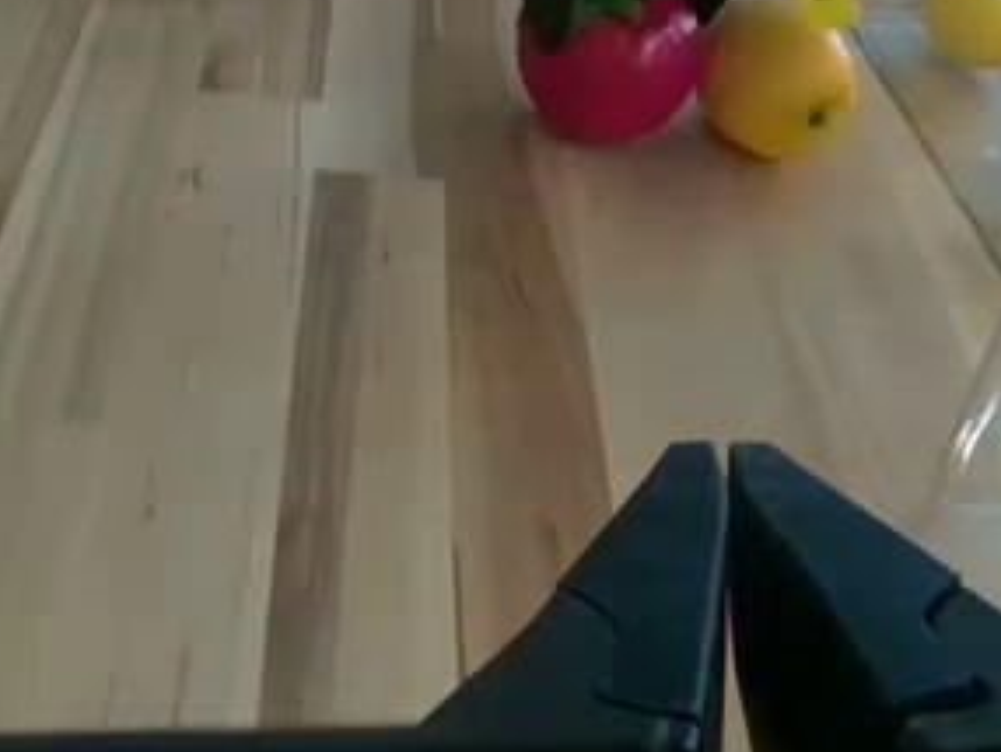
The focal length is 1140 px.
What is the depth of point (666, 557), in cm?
7.8
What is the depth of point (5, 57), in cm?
39.7
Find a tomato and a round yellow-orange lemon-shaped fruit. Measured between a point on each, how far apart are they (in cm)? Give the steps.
Tomato: at (617, 78), depth ≈ 40.4 cm
Round yellow-orange lemon-shaped fruit: at (778, 96), depth ≈ 41.6 cm
Difference across the image ≈ 5.9 cm
Depth difference = 41.6 − 40.4 = 1.2 cm
Distance = √(difference across the image² + depth difference²) = √(5.9² + 1.2²) = 6.0 cm
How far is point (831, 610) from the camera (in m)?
0.07
